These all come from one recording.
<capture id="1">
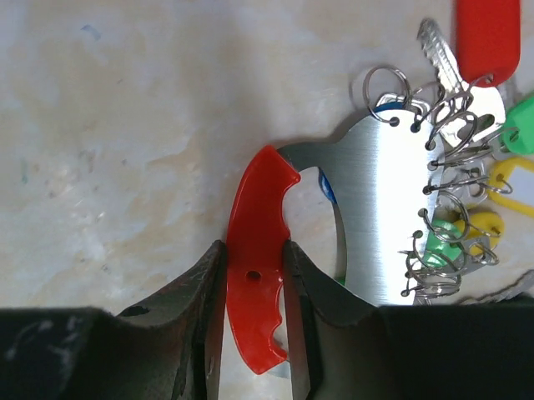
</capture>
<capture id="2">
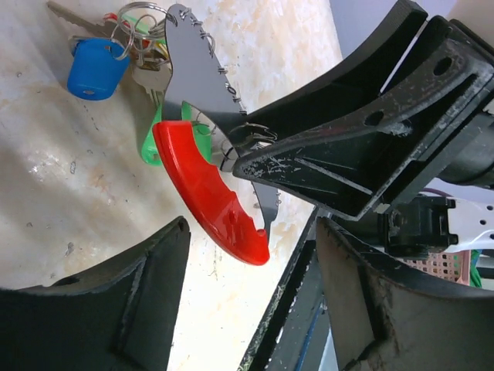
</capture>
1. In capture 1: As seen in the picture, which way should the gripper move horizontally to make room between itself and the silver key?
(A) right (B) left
(B) left
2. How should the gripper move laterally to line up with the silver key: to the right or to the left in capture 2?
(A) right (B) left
(B) left
